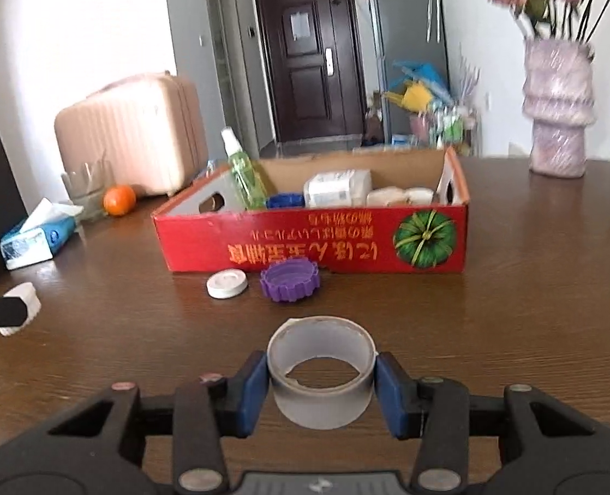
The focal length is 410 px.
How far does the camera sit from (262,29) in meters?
4.478

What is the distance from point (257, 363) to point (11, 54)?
167.80 inches

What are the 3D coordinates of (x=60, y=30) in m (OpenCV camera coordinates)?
(-2.098, -1.865, 2.633)

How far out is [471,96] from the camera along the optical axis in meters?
2.137

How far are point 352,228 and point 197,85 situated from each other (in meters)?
3.177

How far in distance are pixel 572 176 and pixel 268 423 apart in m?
0.642

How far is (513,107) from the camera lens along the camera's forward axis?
4.653ft

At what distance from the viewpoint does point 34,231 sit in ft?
1.828

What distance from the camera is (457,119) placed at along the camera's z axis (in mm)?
1955

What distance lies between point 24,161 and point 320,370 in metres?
4.165

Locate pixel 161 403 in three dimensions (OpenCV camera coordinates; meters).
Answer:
(-0.036, 0.038, 0.090)

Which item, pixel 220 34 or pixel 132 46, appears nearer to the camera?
pixel 132 46

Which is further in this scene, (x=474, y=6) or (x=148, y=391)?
(x=474, y=6)

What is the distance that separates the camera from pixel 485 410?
0.273ft

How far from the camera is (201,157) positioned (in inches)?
32.33

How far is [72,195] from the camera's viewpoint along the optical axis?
2.337 feet

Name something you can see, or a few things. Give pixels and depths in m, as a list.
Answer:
- small white cap [227, 284]: 0.398 m
- tape roll [321, 371]: 0.273 m
- red box [321, 243]: 0.391 m
- wooden table [566, 287]: 0.318 m
- purple cap [289, 281]: 0.362 m
- green spray bottle [247, 177]: 0.593 m

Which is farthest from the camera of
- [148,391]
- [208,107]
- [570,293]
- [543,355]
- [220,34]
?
[220,34]
